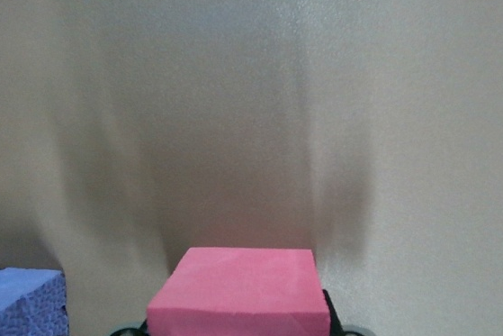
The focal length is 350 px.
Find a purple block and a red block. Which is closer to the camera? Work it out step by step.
Purple block: pixel (22, 302), depth ≈ 14.7 cm
Red block: pixel (238, 320), depth ≈ 11.3 cm
Comparison: 11.3 < 14.7
Closer: red block
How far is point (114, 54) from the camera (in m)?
0.155
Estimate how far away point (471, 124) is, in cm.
15.6
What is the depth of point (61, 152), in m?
0.164
